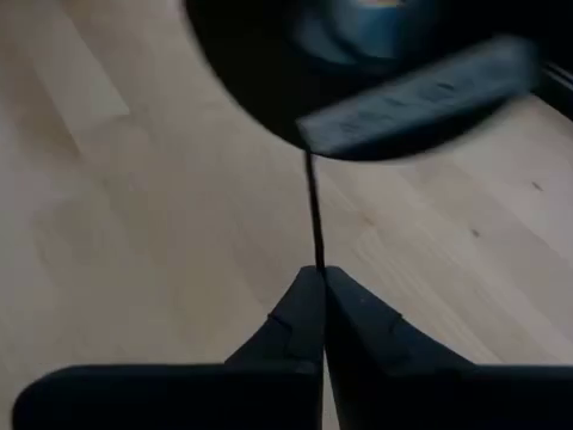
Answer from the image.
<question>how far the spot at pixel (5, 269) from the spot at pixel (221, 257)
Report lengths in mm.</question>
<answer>Approximately 106 millimetres.</answer>
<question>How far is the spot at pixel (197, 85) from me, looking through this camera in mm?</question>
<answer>I'd estimate 274 millimetres.</answer>
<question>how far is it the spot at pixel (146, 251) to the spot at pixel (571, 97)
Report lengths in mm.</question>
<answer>Best guess: 342 millimetres.</answer>
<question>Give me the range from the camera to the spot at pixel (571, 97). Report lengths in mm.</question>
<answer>The camera is 312 millimetres from the spot at pixel (571, 97).</answer>
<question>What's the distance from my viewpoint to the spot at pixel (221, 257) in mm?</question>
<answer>Around 207 millimetres.</answer>
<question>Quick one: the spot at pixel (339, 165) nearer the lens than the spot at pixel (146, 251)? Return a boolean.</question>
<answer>false</answer>
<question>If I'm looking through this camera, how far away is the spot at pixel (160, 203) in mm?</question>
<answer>The camera is 220 millimetres from the spot at pixel (160, 203).</answer>
